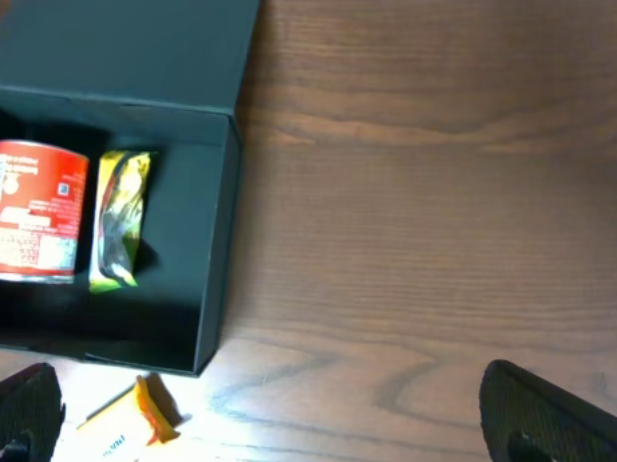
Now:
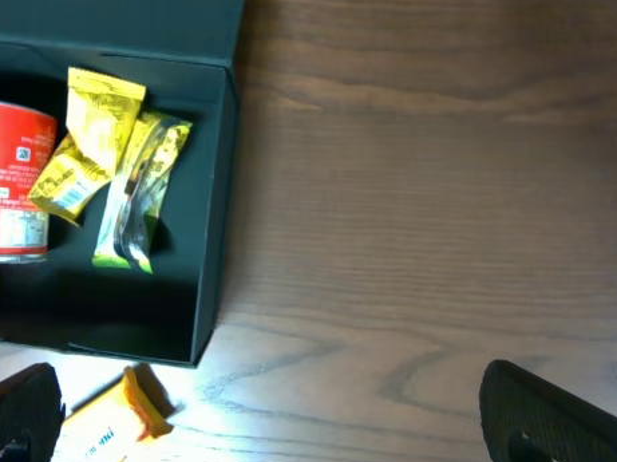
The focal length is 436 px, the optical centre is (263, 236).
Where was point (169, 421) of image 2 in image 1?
[176, 429]
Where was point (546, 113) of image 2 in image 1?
[517, 143]
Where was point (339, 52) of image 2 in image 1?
[330, 94]
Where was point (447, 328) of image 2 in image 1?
[437, 341]
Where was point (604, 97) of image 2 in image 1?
[568, 128]
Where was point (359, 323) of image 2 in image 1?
[353, 336]
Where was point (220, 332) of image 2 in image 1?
[225, 345]
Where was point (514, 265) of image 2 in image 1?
[496, 281]
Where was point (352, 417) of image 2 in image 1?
[350, 426]
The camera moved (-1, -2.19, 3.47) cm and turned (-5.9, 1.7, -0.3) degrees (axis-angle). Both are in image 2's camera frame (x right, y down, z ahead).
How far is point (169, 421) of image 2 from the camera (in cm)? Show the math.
Same point in image 1: (176, 429)
Lens distortion: small
Without the rotation = (176, 429) rotated by (5.9, -1.7, 0.3) degrees = (165, 378)
Parallax in y = 378 - 421 = -43 px
Pixels from centre = 378 - 236 = 142 px
Depth = (focal length * move down - pixels from centre * move ahead) / parallax = (436 * (-2.19) - 142 * 3.47) / (-43) = (-954.84 - 492.74) / (-43) = -1447.58 / (-43) = 33.7 cm
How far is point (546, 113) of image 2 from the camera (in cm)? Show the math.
Same point in image 1: (517, 143)
Lens distortion: small
Without the rotation = (517, 143) rotated by (5.9, -1.7, 0.3) degrees = (507, 98)
Parallax in x = 507 - 546 = -39 px
Pixels from centre = 507 - 263 = 244 px
Depth = (focal length * move right - pixels from centre * move ahead) / parallax = (436 * (-1) - 244 * 3.47) / (-39) = (-436 - 846.68) / (-39) = -1282.68 / (-39) = 32.9 cm
